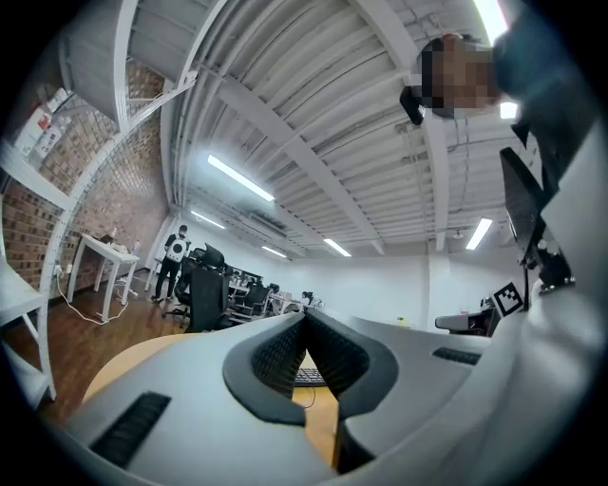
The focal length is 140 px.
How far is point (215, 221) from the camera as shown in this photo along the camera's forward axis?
408.9 centimetres

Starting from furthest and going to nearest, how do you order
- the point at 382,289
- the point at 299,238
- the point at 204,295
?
the point at 299,238
the point at 382,289
the point at 204,295

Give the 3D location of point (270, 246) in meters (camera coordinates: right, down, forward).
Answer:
(-1.304, 0.175, 5.128)

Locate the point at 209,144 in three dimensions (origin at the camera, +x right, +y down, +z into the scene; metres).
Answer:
(-1.743, -1.754, 2.004)

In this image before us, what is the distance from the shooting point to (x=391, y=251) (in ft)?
12.751

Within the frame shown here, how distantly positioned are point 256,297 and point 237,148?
280.4 cm

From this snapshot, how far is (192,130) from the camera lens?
1470 mm

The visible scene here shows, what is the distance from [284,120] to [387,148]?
1416 millimetres

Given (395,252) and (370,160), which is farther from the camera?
(395,252)

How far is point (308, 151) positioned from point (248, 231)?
3.564 meters

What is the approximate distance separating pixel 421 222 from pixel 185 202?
21.509 feet

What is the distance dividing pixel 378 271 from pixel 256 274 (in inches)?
158.99

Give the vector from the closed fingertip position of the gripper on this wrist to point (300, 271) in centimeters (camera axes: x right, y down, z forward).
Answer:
(-21.5, 109.2, 535.9)

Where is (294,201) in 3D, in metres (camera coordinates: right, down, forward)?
(-0.252, -0.911, 3.188)

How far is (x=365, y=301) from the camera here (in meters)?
3.816

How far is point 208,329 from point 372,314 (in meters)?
3.936

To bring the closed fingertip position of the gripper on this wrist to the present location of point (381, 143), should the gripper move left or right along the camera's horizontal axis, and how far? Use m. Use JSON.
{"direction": "right", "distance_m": 0.990}

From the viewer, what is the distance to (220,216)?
413.8 centimetres

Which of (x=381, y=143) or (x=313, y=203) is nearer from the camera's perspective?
(x=381, y=143)

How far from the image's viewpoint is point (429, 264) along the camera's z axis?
2929 mm

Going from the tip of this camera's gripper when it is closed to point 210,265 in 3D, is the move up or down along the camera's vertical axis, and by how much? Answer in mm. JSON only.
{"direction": "down", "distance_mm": 162}

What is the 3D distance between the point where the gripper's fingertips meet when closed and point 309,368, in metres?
0.577

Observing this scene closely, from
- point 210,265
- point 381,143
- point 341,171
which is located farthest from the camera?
point 341,171

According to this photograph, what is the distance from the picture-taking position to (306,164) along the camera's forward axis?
1833 millimetres

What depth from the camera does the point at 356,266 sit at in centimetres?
442.0

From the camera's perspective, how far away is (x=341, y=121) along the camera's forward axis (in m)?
1.423
